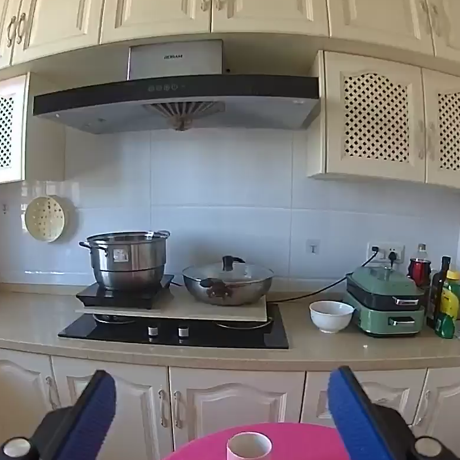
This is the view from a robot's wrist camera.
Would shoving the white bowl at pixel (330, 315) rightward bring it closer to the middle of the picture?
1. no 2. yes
1
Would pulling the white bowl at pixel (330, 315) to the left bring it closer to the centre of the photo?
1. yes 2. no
1
